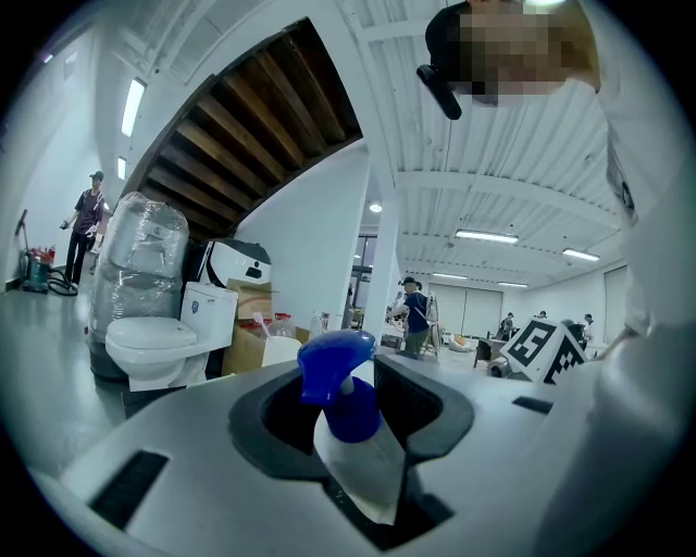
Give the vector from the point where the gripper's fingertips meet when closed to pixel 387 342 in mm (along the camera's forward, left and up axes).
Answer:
(2172, -582, -898)

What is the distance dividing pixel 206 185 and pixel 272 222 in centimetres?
85.2

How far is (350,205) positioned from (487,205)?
7.543 ft

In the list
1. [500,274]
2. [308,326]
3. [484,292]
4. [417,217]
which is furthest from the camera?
[484,292]

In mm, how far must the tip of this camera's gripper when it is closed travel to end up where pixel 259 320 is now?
299

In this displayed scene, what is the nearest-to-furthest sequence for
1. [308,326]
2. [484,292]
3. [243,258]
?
1. [243,258]
2. [308,326]
3. [484,292]

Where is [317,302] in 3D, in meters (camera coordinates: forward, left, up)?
(1.325, 0.250, -0.210)

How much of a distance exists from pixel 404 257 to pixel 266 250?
12.700ft

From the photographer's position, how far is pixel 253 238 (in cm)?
174.6

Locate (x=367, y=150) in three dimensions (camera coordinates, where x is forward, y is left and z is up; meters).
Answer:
(1.546, -0.216, 1.402)

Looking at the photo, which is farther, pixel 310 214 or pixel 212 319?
pixel 310 214

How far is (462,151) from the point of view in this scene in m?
1.35

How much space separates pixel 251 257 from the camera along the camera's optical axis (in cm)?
120.7

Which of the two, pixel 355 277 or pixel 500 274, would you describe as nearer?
pixel 500 274

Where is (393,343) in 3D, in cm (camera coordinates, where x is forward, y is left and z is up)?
(226.9, -66.9, -96.7)

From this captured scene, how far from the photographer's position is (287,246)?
5.060 ft

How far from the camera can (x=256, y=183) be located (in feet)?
5.02

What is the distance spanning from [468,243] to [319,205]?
11.115 feet

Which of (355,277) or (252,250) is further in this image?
(355,277)

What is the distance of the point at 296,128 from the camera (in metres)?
1.21

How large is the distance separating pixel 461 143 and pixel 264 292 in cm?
241.1

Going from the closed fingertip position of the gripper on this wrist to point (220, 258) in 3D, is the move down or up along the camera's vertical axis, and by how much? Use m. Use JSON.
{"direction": "up", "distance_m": 0.196}

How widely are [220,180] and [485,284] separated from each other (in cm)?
647.3

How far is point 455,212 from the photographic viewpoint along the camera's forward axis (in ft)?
8.06

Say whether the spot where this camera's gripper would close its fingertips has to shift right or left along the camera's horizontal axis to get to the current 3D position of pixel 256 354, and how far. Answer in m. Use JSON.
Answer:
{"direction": "left", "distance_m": 0.508}

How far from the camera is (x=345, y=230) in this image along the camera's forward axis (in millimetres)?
1393

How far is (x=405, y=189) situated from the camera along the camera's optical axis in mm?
2278
